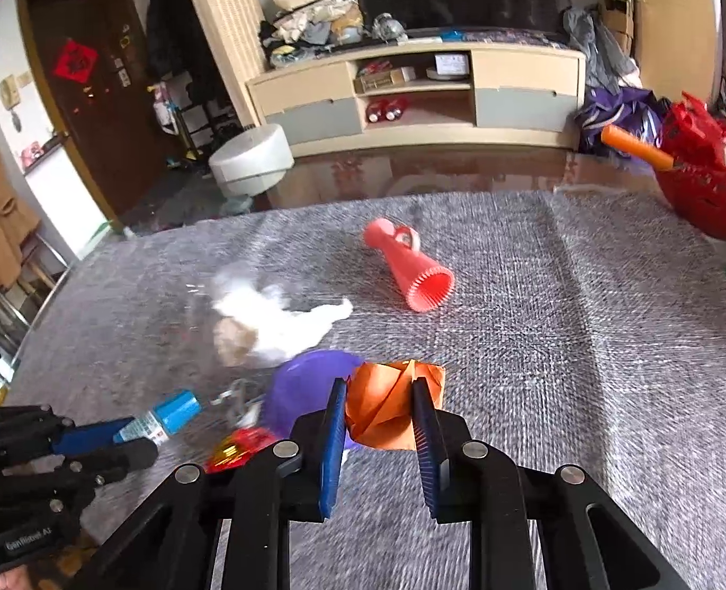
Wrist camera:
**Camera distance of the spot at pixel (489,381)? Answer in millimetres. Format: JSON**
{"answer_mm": 188}

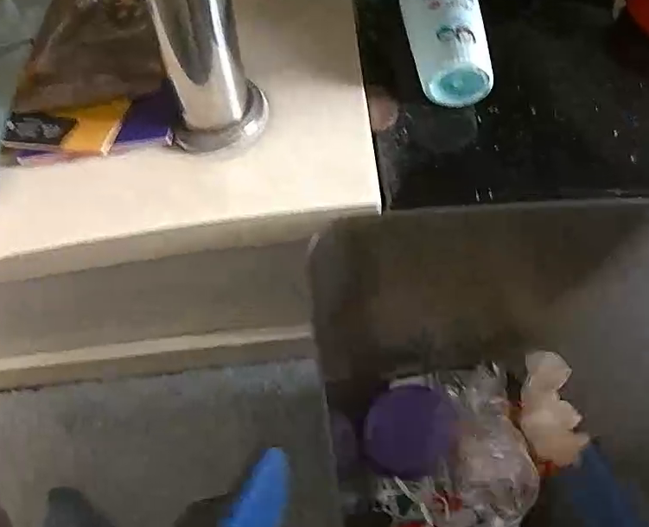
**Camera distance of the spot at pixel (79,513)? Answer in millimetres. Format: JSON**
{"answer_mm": 387}

